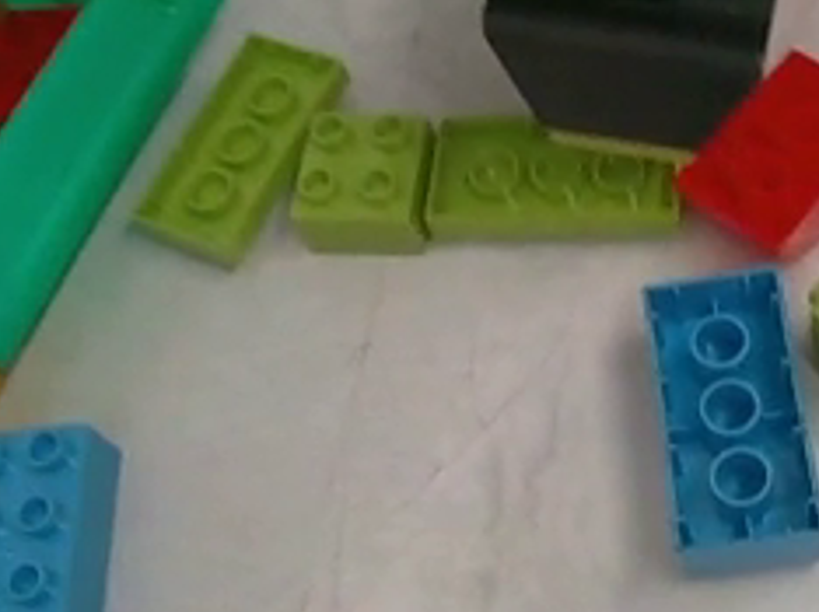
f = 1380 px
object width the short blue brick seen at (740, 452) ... 3.0 cm
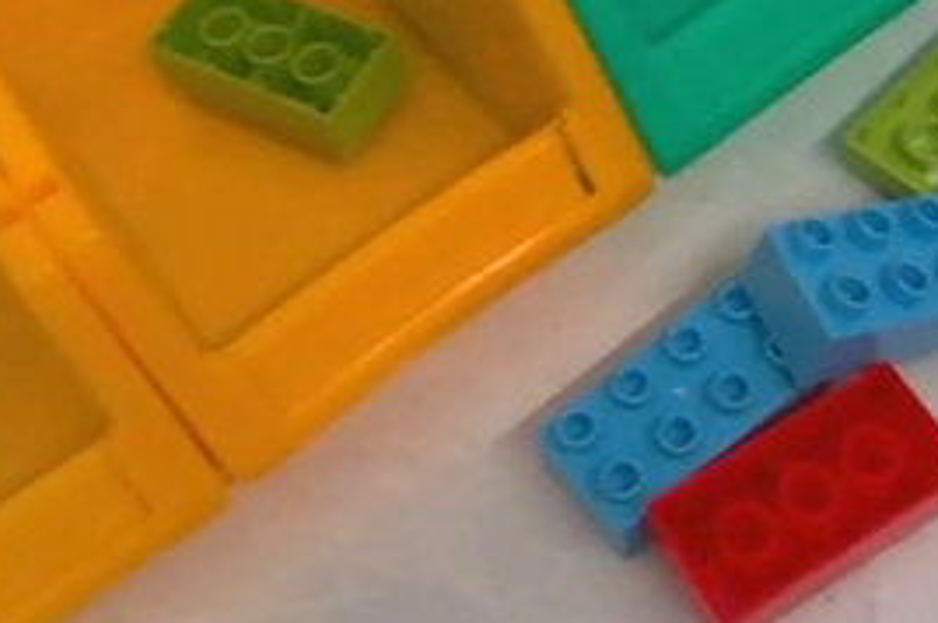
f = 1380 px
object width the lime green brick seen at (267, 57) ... 3.6 cm
